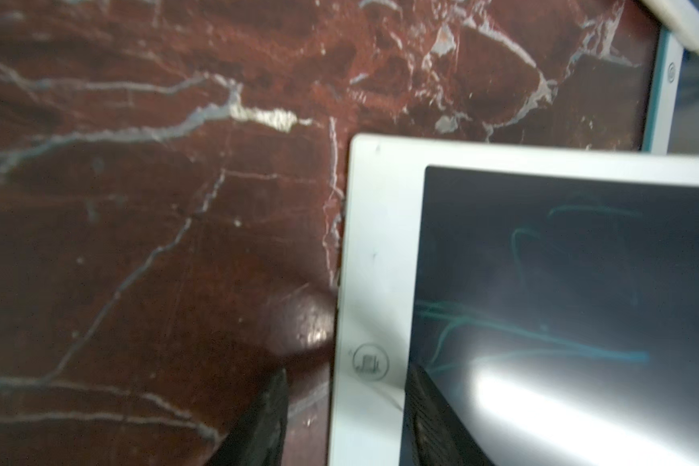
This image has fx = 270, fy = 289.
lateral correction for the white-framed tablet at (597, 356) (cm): 8.7 right
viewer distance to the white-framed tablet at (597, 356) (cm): 9.3
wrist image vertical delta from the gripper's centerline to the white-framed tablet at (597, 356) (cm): 0.7 up
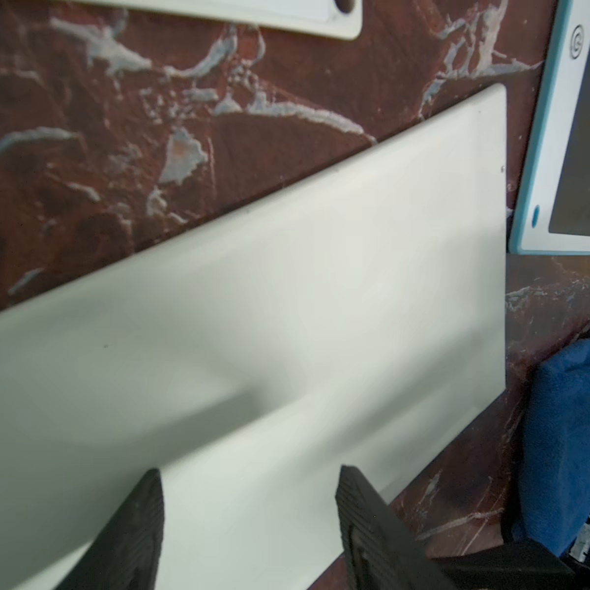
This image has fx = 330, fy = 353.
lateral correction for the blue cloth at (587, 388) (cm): 22.7 right
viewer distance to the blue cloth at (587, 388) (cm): 22.2
